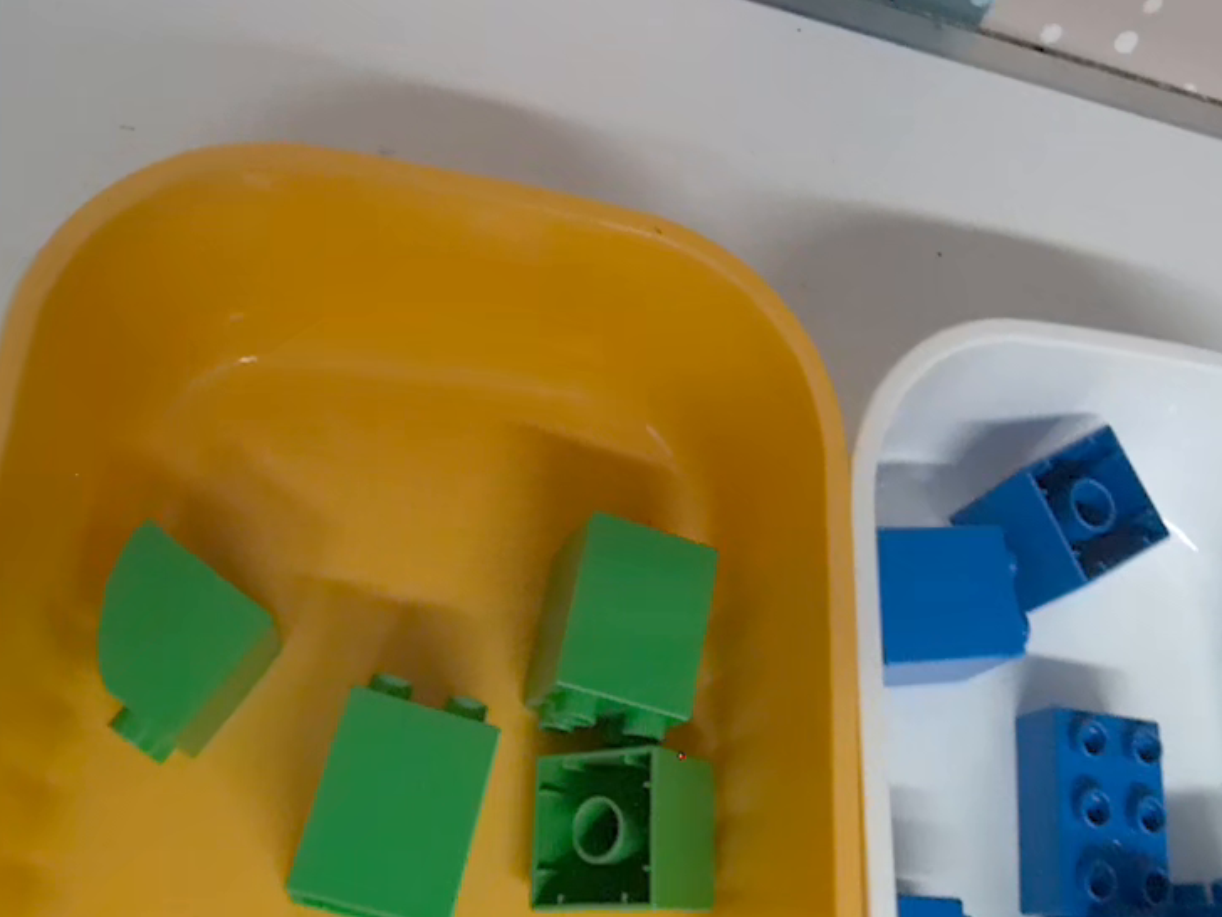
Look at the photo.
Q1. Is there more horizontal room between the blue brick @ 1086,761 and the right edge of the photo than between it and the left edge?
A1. No.

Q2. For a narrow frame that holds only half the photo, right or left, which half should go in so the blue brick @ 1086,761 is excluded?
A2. Left.

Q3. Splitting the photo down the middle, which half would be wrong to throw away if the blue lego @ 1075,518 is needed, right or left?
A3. Right.

